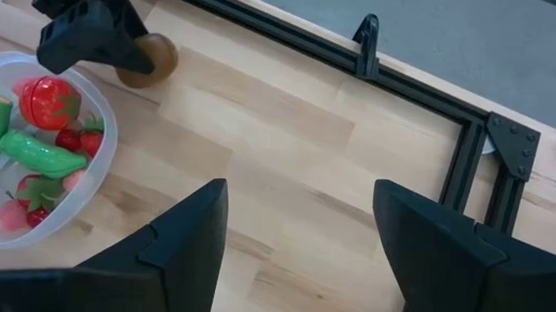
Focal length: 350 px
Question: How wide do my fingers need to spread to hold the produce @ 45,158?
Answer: It's about 25 millimetres across.

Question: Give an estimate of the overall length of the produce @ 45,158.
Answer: It's 76 millimetres long.

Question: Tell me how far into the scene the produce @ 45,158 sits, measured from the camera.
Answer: It's 324 millimetres away.

